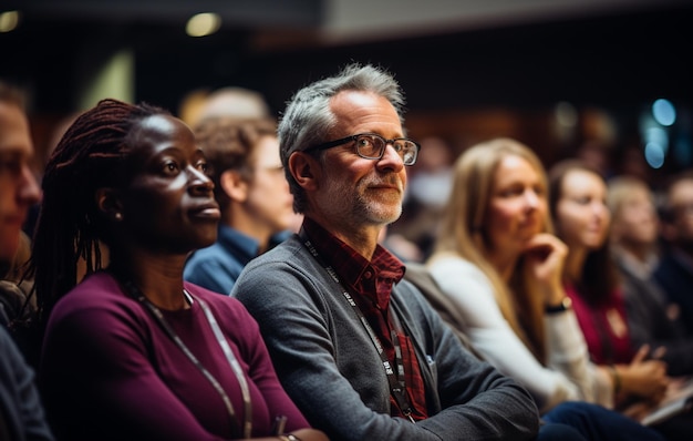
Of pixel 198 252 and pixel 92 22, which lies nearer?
pixel 198 252

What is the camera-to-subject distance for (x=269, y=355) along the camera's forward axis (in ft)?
5.80

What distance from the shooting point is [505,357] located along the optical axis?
2676mm

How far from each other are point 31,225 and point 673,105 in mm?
6743

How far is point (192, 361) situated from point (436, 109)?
613cm

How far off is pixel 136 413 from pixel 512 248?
1.99m

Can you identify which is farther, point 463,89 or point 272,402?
point 463,89

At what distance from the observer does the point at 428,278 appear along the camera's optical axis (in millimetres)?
2684

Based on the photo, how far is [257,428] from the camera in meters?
1.54

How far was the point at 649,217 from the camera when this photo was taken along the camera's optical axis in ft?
15.7

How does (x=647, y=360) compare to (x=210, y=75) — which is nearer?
(x=647, y=360)

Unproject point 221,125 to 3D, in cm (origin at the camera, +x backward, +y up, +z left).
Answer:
(-280, 32, 42)

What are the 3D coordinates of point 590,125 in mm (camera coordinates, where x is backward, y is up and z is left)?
(-9359, 1075, -2773)

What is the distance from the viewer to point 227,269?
2494mm

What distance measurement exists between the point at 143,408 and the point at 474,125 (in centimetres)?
832

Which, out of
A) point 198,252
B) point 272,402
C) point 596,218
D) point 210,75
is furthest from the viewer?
point 210,75

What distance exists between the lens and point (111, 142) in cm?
157

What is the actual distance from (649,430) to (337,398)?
1.13 metres

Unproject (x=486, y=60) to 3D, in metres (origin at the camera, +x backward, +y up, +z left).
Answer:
(-6.88, 1.34, -1.17)

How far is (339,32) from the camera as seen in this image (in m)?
6.80

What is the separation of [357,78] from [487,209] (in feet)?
3.71

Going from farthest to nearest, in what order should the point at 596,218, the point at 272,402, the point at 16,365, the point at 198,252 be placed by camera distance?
the point at 596,218
the point at 198,252
the point at 272,402
the point at 16,365

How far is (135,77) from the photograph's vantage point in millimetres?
7266
